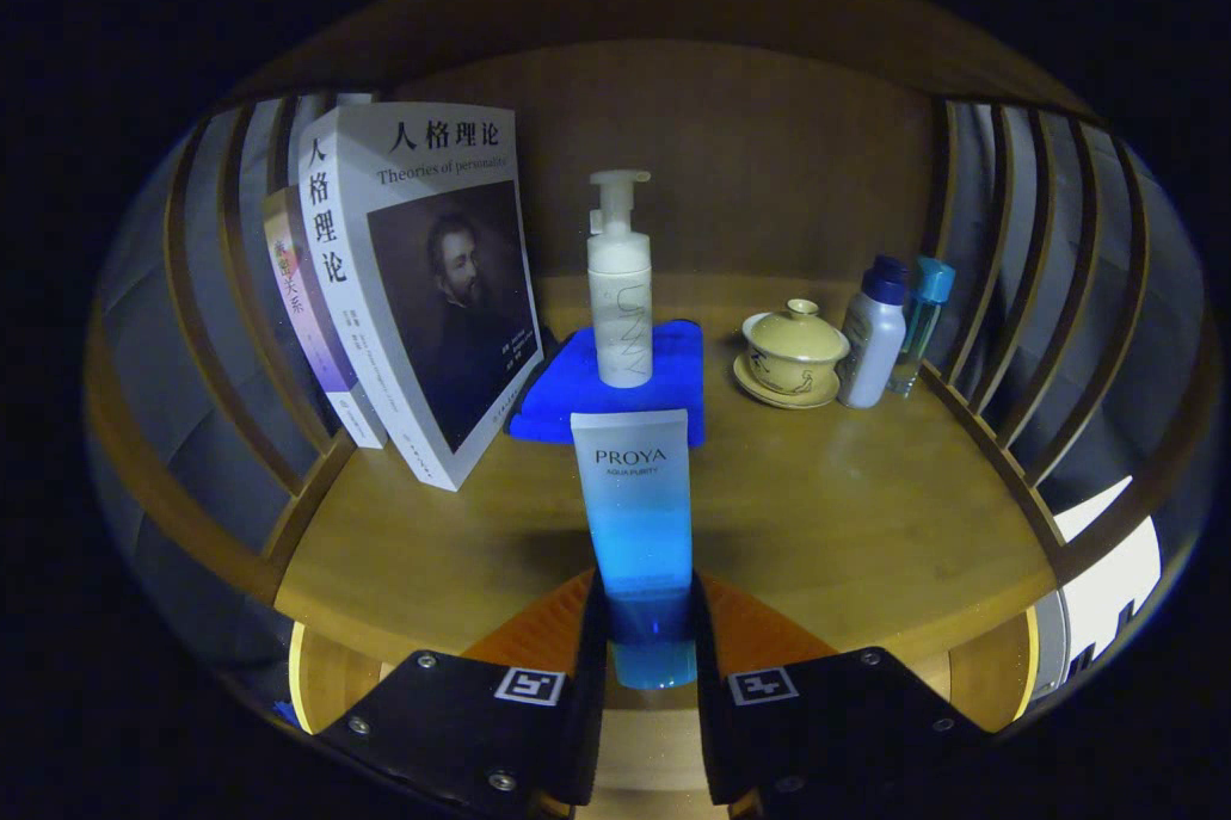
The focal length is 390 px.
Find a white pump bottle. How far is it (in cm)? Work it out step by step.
Pixel: (620, 285)
Edge pixels: (587, 280), (651, 278)
Apparent span = sqrt((651 - 587)**2 + (280 - 278)**2) = 64 px
True span ~ 4.1 cm
Depth = focal length * true span / apparent span = 390 * 4.1 / 64 = 25.0 cm
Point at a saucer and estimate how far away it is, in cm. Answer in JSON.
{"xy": [787, 399], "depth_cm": 28.0}
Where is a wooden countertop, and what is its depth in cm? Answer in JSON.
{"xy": [829, 526], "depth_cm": 20.6}
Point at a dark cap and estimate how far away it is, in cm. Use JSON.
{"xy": [887, 278], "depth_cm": 22.4}
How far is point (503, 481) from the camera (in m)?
0.237
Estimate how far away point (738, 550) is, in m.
0.197
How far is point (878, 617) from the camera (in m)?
0.153
